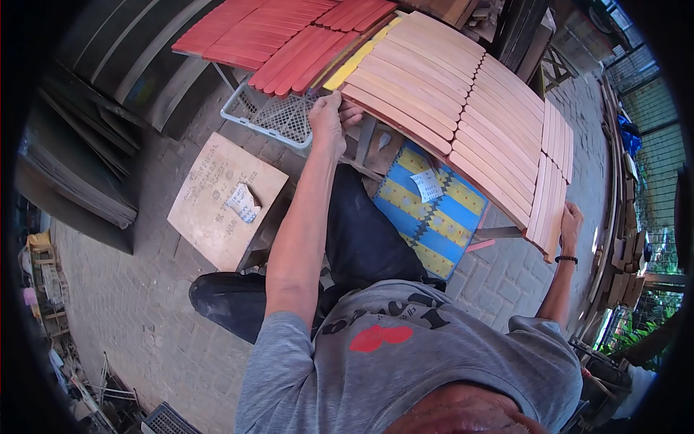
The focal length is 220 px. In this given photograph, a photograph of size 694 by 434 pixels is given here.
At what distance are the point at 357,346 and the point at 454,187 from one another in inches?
26.11

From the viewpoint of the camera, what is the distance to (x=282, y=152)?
3.043 feet

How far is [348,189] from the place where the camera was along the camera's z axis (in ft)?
1.462

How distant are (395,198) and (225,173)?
0.548 m

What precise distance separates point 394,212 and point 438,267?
259 mm

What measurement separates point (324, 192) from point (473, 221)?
0.619 m

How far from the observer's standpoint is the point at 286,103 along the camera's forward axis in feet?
2.436

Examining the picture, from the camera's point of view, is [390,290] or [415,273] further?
[415,273]

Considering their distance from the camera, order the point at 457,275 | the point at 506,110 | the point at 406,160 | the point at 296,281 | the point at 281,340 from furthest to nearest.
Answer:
the point at 457,275 → the point at 406,160 → the point at 506,110 → the point at 296,281 → the point at 281,340

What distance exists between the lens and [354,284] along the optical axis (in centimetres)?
47.9

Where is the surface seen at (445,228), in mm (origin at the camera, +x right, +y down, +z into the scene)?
(326, 37, 737)

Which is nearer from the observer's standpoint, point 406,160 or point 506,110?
point 506,110

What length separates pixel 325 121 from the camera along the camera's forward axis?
345mm

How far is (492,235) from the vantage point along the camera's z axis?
0.666 metres

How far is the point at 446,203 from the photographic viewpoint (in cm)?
73.1

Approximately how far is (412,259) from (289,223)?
12.64 inches

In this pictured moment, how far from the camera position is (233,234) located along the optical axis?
553 millimetres

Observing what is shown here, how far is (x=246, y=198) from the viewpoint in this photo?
56.0 cm

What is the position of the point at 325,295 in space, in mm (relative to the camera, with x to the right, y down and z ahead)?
(-64, 177, 488)

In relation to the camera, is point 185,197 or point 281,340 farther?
point 185,197

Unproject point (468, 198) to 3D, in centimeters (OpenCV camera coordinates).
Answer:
(41.8, -7.3, 73.1)

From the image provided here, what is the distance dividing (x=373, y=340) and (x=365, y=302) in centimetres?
12.8

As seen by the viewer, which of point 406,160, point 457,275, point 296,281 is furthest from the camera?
point 457,275
